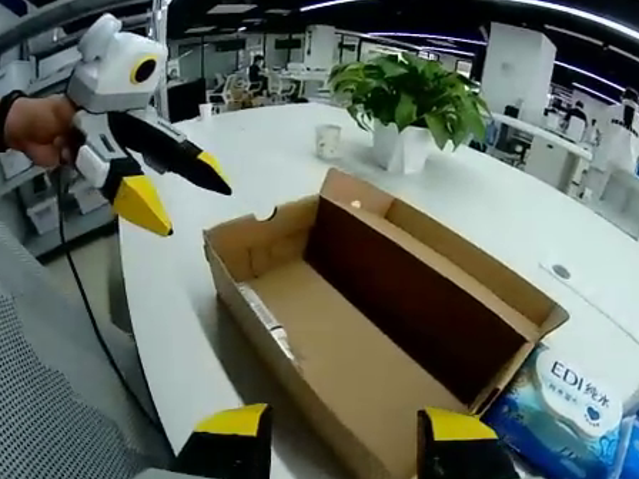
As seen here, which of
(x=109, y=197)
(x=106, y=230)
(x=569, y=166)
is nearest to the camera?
(x=109, y=197)

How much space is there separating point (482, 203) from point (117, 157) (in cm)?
67.1

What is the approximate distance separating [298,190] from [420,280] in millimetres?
380

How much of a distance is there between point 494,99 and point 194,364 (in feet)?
18.182

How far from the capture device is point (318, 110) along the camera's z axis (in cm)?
149.3

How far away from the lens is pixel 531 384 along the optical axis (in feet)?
0.593

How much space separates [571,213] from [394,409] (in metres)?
0.822

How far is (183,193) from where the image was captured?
0.586 m

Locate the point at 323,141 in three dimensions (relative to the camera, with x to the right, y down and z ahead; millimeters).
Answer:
(6, -255, 755)

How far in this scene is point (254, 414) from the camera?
9.0 cm

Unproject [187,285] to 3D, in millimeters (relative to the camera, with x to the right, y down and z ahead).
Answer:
(-169, 56, 355)

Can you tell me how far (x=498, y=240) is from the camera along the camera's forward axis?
47.9cm

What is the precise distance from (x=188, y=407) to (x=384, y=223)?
36.4 centimetres

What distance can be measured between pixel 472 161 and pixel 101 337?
105.4cm

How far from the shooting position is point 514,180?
79.9 cm

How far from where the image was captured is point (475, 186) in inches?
27.42

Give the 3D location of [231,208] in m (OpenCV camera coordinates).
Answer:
(-0.158, -0.057, 0.527)

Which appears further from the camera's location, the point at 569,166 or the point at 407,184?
the point at 569,166

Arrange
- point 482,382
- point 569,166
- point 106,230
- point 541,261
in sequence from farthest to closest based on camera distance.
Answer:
point 569,166
point 106,230
point 541,261
point 482,382

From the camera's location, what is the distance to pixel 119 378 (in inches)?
8.37

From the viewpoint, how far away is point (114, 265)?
159.9cm

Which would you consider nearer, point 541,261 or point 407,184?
point 541,261
